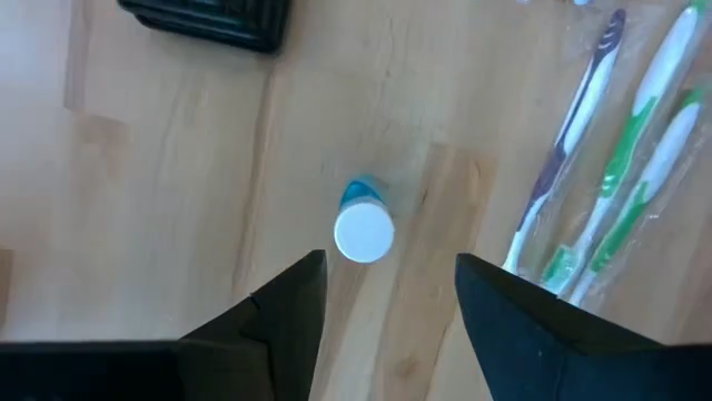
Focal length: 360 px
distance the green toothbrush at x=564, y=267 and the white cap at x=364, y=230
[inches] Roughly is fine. 6 inches.
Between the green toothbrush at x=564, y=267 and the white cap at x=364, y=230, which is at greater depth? The green toothbrush.
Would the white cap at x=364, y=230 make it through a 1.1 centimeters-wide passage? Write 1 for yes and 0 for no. 0
